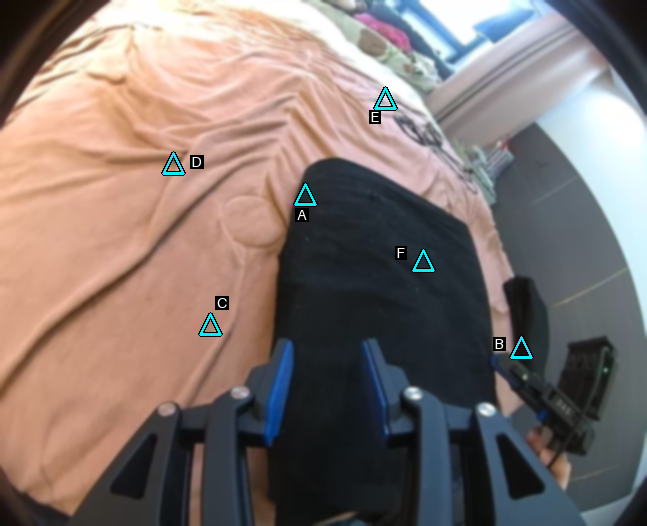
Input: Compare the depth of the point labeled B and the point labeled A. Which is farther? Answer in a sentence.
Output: As for the point labeled B and the point labeled A, the farther away is the point labeled B.
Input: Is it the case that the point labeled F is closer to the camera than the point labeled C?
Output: no
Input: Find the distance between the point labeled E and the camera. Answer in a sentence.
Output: The estimated depth of the point labeled E from the camera is 57.8 centimeters.
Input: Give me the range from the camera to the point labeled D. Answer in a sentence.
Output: The camera sees the point labeled D at a depth of 16.2 centimeters.
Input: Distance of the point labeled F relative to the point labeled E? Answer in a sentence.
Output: Going straight from the point labeled E to the point labeled F covers 64.0 centimeters.
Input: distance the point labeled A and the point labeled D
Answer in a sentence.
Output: As the crow flies, the point labeled A to the point labeled D is 11.8 centimeters.
